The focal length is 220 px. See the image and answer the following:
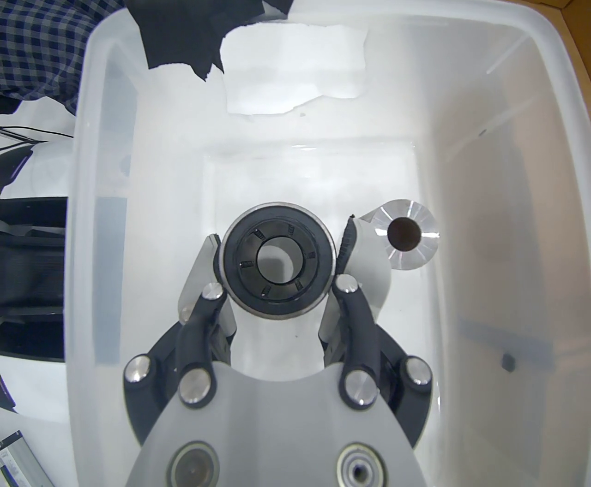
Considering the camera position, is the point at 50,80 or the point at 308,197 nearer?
the point at 308,197

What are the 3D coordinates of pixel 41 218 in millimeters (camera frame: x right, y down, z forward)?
(-546, -37, 463)

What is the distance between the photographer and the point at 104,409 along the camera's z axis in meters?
0.07

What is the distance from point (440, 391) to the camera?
0.486ft

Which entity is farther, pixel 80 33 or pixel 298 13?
pixel 80 33

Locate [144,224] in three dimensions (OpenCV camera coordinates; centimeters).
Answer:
(-7.4, -0.5, 11.4)

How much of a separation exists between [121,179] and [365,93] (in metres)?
0.13

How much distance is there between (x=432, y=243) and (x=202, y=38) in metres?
0.14

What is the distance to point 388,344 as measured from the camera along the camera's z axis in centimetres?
7.6

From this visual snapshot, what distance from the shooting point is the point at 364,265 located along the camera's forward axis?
97 millimetres

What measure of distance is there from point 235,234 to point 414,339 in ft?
0.49

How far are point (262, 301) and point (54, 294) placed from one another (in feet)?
1.95

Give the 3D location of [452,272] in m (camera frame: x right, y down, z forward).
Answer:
(0.112, 0.026, 0.144)

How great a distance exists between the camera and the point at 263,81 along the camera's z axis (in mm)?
113

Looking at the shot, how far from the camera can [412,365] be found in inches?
2.62

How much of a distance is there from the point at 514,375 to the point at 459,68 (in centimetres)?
16.1

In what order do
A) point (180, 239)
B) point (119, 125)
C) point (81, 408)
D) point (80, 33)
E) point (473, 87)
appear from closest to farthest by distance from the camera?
point (81, 408), point (119, 125), point (473, 87), point (180, 239), point (80, 33)

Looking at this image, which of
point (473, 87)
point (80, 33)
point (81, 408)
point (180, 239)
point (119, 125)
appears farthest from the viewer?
point (80, 33)

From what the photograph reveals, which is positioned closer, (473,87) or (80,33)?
(473,87)

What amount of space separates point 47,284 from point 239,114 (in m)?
0.58

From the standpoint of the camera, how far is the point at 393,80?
0.379 feet

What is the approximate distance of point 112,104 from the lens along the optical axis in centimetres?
8.5

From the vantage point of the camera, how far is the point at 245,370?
154 millimetres
